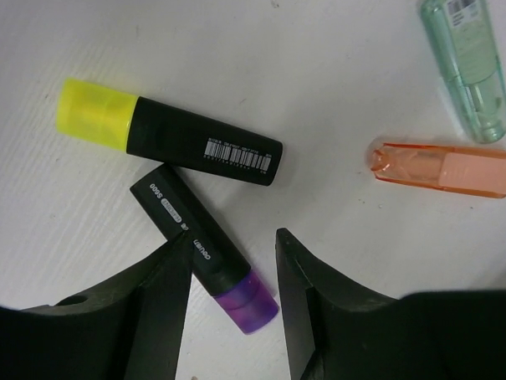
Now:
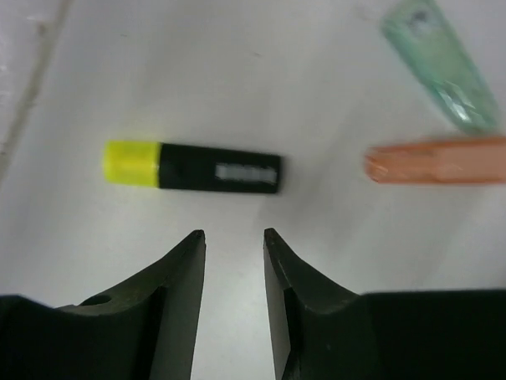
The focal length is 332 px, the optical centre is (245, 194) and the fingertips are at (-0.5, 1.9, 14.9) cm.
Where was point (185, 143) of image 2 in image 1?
[163, 101]
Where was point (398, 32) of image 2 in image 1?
[437, 12]
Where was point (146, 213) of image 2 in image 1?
[104, 179]
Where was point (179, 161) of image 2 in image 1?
[158, 123]
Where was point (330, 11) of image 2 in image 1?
out of view
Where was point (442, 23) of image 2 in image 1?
[485, 15]
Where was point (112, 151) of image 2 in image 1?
[73, 92]
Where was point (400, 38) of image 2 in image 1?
[436, 21]
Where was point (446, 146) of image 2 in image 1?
[455, 151]
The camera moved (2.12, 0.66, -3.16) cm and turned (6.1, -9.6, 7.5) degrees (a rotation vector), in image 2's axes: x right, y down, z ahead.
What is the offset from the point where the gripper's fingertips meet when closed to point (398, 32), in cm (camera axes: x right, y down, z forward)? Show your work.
Match in image 1: (437, 12)
Lens distortion: small
With the camera's turn undone = (437, 12) rotated by (-6.1, 9.6, -7.5) degrees = (479, 11)
Parallax in x = 479 - 398 = 81 px
Pixels from centre = 479 - 245 = 234 px
Depth = (focal length * move right - pixels from centre * move ahead) / parallax = (332 * 2.12 - 234 * (-3.16)) / 81 = (703.84 - (-739.44)) / 81 = 1443.28 / 81 = 17.8 cm
Right of the camera ~ 8.3 cm
Down from the camera ~ -8.8 cm
From the fingertips = (right, down, depth) - fingertips = (8.3, -8.8, 17.8) - (-0.5, 1.9, 14.9) = (8.8, -10.7, 2.9) cm
Between the fingers? no
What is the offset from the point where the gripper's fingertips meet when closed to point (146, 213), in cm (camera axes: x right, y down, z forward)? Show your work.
Match in image 1: (104, 179)
Lens distortion: small
With the camera's turn undone = (104, 179) rotated by (-6.1, 9.6, -7.5) degrees = (167, 228)
Parallax in x = 167 - 146 = 21 px
Pixels from centre = 167 - 245 = -78 px
Depth = (focal length * move right - pixels from centre * move ahead) / parallax = (332 * 2.12 - (-78) * (-3.16)) / 21 = (703.84 - 246.48) / 21 = 457.36 / 21 = 21.8 cm
Right of the camera = (x - centre x) * depth / focal length = (146 - 245) * 21.8 / 332 = -6.5 cm
Down from the camera = (y - centre y) * depth / focal length = (213 - 194) * 21.8 / 332 = 1.2 cm
From the fingertips = (right, down, depth) - fingertips = (-6.5, 1.2, 21.8) - (-0.5, 1.9, 14.9) = (-6.0, -0.7, 6.9) cm
Between the fingers? no
